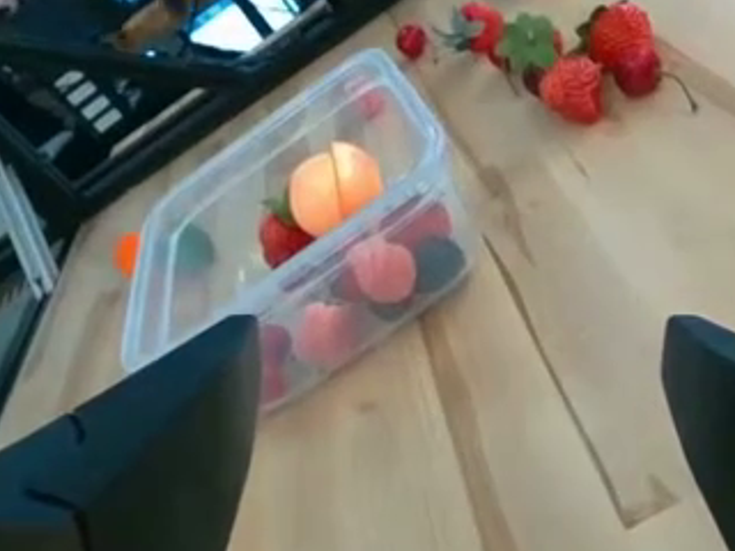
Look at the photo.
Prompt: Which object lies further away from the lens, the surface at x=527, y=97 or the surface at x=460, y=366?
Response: The surface at x=527, y=97 is farther.

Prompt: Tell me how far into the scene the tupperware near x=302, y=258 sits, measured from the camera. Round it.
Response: Looks like 0.30m.

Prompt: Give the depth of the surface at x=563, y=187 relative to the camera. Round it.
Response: 0.34m.

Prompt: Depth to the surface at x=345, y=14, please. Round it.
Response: It's roughly 0.68m from the lens.

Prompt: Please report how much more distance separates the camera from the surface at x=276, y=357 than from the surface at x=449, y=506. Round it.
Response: That's about 0.07m.

